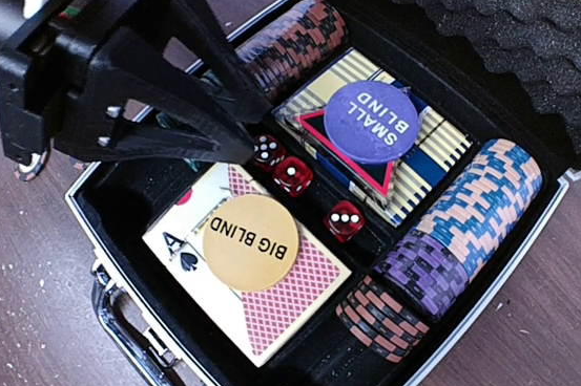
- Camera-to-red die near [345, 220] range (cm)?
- 17.5 cm
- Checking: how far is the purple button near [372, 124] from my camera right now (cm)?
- 16.4 cm
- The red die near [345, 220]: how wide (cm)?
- 1.7 cm
